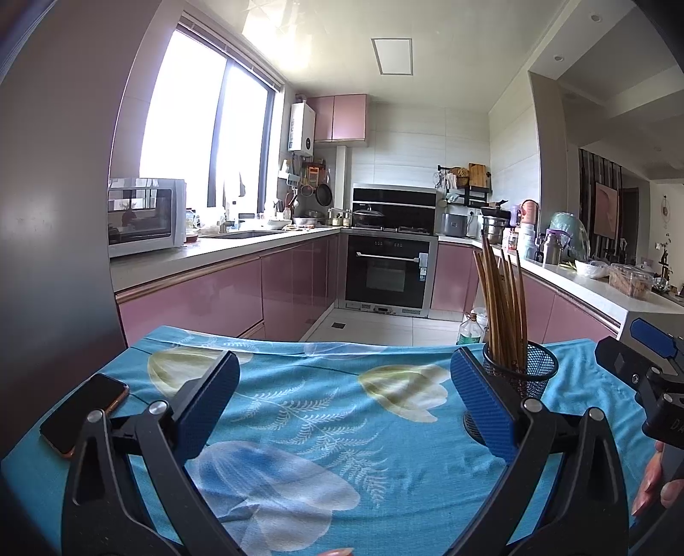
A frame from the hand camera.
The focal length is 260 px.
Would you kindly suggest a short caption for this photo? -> Bright kitchen with pink cabinets
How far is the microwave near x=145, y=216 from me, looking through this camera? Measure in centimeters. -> Roughly 66cm.
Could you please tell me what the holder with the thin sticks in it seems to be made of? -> It seems to be made of black metal mesh.
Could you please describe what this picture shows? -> The picture shows a kitchen seen over a table with a blue patterned cloth, with a phone and a holder of thin sticks on it and black gripper parts with blue pads in the foreground.
